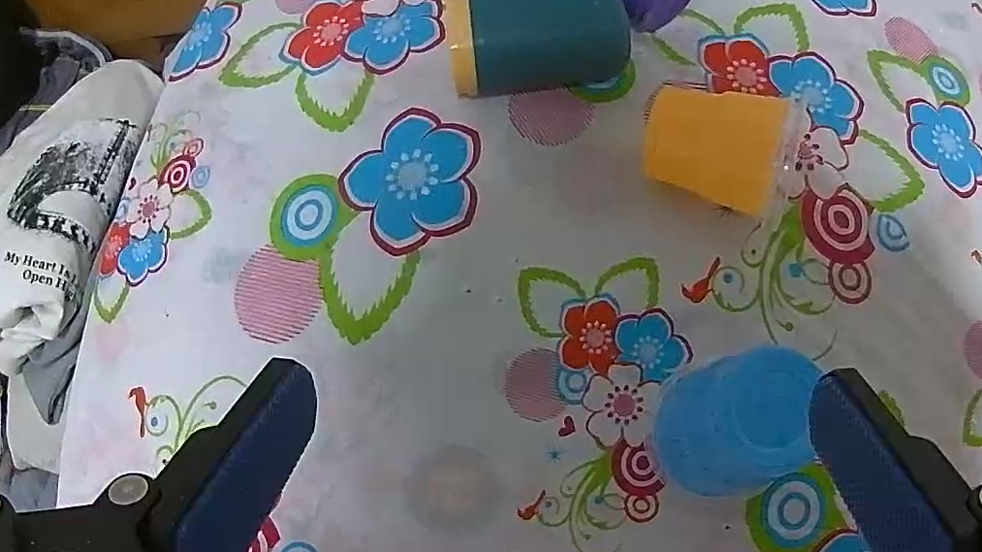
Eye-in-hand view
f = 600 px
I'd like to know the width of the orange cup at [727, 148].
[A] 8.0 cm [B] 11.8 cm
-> A
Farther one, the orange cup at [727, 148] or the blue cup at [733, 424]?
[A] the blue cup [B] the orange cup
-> B
